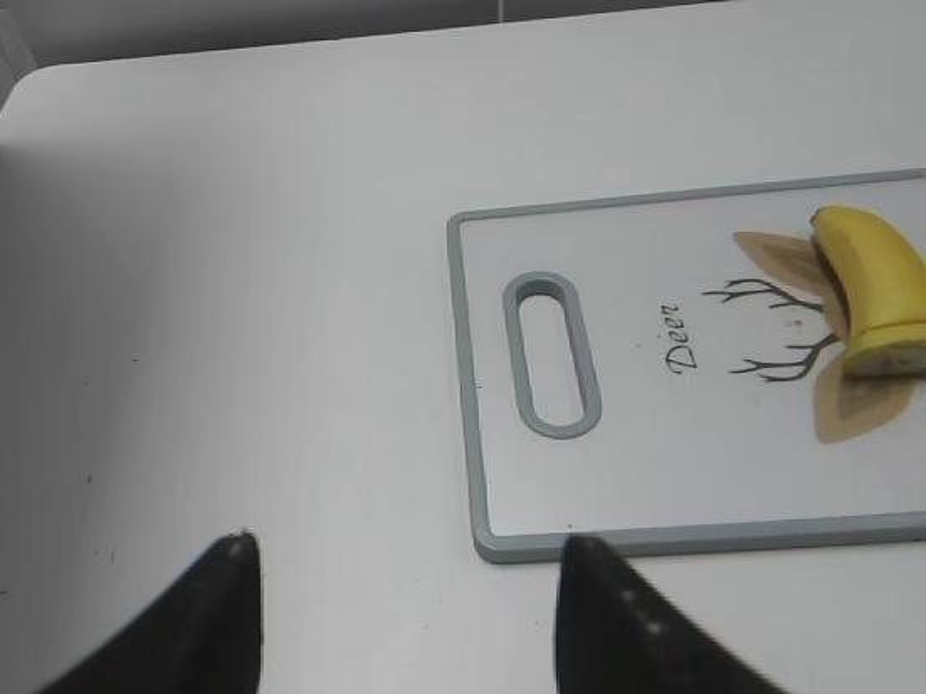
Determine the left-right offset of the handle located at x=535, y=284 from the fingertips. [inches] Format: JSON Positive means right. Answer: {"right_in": 2.9}
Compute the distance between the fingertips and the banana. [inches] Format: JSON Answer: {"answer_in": 14.8}
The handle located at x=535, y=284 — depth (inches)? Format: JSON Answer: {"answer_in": 17.7}
